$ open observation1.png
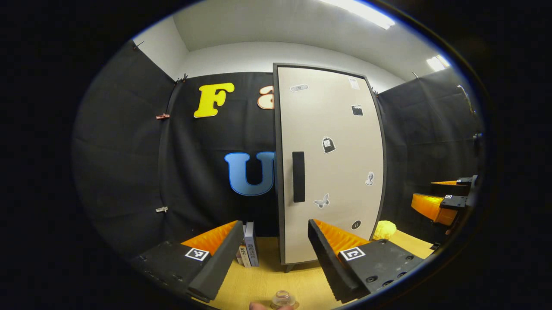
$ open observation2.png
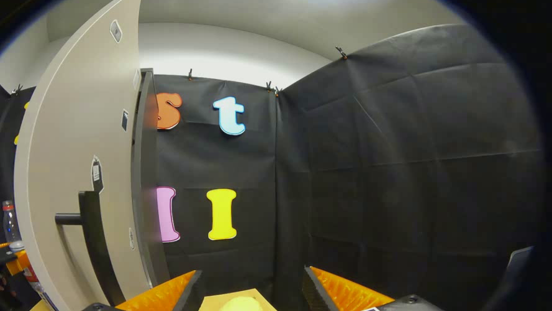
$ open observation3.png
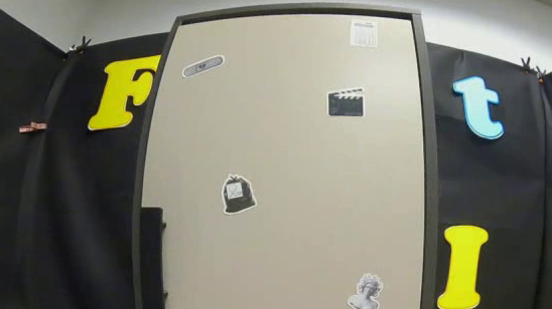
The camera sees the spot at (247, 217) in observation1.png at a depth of 76 cm.
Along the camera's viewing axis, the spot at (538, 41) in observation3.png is 118 cm out.
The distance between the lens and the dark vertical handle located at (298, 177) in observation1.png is 32 cm.
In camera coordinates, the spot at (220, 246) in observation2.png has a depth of 82 cm.
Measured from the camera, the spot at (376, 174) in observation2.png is 58 cm away.
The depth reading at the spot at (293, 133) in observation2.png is 101 cm.
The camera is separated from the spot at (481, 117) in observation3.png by 89 cm.
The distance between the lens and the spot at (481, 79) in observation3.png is 92 cm.
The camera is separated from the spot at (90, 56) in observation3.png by 102 cm.
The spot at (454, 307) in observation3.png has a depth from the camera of 74 cm.
